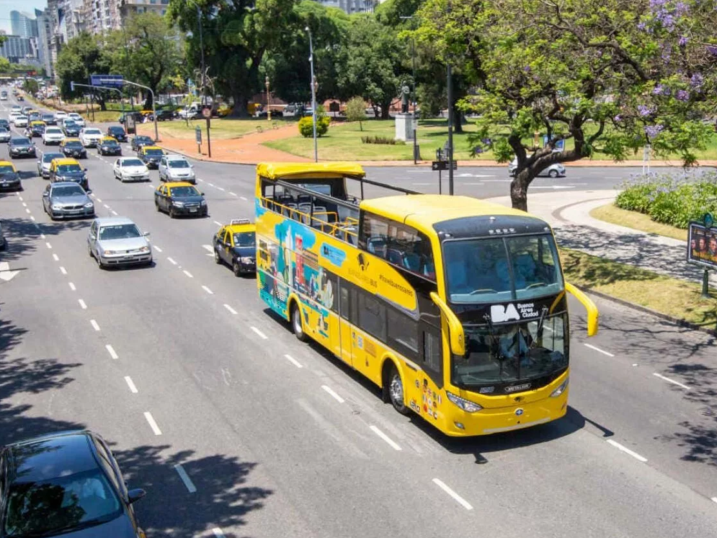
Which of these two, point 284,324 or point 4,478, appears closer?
point 4,478

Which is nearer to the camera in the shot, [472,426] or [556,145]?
[472,426]

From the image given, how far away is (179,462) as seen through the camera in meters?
12.8

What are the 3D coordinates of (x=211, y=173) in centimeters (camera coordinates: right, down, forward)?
(-1022, -667, 5570)

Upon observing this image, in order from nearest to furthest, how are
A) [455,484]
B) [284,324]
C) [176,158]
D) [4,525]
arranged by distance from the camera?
[4,525]
[455,484]
[284,324]
[176,158]

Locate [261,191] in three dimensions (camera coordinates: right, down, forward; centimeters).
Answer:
(-259, -207, 2132)

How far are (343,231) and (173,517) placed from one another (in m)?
7.13

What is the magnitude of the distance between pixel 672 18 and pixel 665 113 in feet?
7.91

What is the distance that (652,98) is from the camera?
785 inches

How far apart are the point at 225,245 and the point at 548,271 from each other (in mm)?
15751

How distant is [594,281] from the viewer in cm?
2446

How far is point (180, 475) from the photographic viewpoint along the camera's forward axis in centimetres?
1233

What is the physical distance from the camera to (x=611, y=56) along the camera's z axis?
21.4 m

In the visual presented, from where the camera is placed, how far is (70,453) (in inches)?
397

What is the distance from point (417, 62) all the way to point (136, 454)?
63.6 m

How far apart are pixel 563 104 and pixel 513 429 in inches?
533

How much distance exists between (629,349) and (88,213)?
27.2m

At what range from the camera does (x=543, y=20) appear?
2225 centimetres

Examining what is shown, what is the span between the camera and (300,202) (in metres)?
19.5

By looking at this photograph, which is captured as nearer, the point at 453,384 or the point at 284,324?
the point at 453,384

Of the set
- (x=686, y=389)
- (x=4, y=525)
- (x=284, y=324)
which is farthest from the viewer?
(x=284, y=324)

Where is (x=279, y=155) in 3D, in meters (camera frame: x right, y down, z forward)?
(-6.59, -9.49, 66.75)

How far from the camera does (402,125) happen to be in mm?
69283
